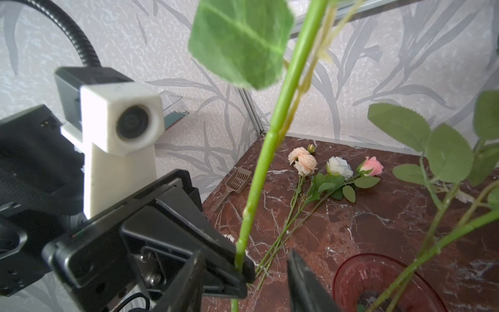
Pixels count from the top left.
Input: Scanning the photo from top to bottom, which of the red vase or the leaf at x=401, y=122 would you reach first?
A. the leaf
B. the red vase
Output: A
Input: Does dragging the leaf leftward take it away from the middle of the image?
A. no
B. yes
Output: A
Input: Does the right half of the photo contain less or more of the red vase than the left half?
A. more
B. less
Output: A
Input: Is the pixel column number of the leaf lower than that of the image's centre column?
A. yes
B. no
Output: B
